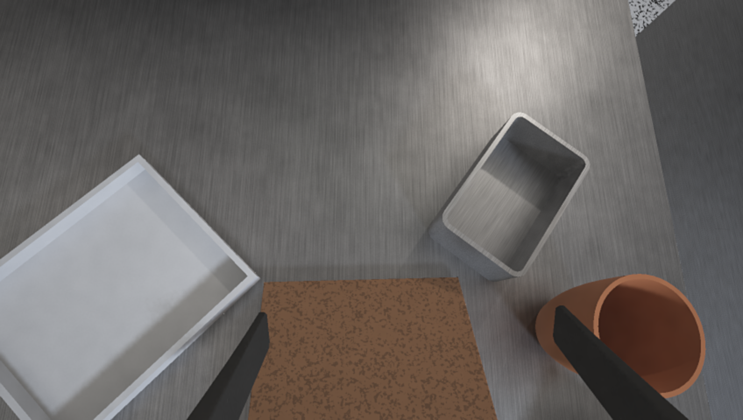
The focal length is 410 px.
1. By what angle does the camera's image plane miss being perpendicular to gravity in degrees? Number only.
16
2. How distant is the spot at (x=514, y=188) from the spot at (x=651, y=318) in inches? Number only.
4.9
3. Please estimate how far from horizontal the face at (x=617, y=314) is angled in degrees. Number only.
81
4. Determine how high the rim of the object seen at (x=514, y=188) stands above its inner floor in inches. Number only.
1.4
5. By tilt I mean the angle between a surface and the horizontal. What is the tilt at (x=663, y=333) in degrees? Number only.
87
